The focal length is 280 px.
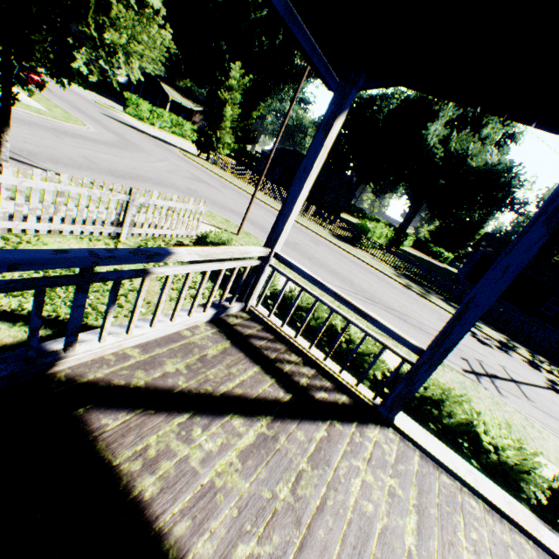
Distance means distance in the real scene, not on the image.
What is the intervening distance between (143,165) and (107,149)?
1.75 m

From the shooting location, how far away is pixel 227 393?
9.34ft

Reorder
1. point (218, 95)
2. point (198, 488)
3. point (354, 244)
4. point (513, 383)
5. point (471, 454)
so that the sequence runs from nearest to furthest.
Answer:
1. point (198, 488)
2. point (471, 454)
3. point (513, 383)
4. point (354, 244)
5. point (218, 95)

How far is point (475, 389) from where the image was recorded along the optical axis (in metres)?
8.05

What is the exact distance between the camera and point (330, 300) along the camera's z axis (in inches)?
363

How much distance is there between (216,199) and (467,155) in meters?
28.8

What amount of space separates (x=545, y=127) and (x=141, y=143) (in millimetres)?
23512

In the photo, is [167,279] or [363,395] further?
[363,395]

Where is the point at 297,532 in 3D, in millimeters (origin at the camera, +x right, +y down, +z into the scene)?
(130, 1839, 2033)

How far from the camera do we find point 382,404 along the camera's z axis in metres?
3.53

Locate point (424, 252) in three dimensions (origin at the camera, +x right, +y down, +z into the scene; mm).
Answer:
(29754, -5483, 57531)

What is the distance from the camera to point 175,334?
3270 millimetres

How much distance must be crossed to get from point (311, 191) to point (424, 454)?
32586 millimetres

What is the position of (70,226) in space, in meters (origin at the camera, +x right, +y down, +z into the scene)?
(-4.26, -1.08, 5.69)

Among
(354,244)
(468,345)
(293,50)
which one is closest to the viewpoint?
(468,345)

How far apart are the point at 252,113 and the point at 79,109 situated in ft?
126

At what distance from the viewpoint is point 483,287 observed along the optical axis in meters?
2.86

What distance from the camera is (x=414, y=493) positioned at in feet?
9.18

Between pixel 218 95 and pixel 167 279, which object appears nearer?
pixel 167 279

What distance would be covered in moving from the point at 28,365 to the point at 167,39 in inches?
326

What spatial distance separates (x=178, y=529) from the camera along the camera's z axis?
1.75 meters

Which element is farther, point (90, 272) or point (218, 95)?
point (218, 95)

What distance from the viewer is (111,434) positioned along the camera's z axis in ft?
6.73
